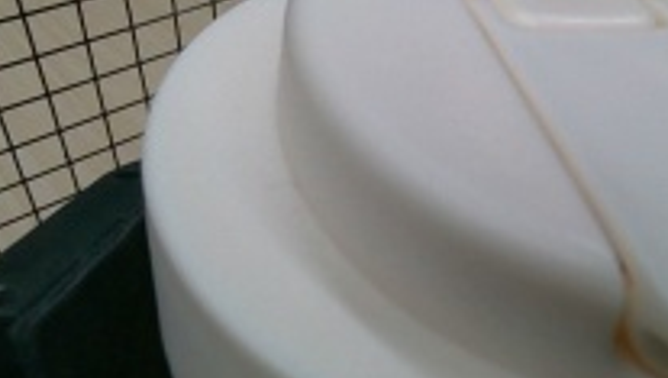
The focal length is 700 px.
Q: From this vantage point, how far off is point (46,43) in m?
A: 0.391 m.
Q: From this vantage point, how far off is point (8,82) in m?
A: 0.366 m.
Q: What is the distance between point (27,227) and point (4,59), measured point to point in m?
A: 0.122 m.
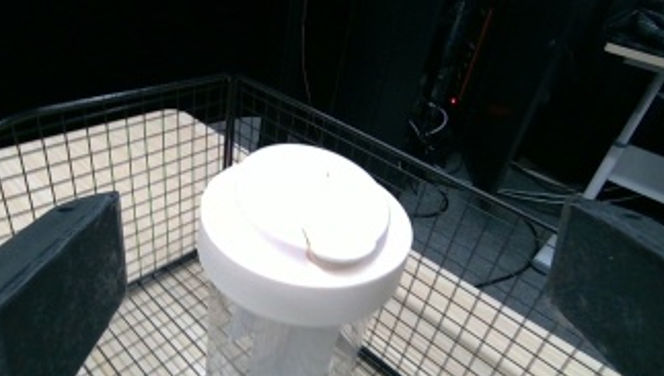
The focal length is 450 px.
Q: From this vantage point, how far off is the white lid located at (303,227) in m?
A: 0.154 m.
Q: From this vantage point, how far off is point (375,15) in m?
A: 1.530 m.
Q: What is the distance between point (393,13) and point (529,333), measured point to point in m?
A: 1.310 m.
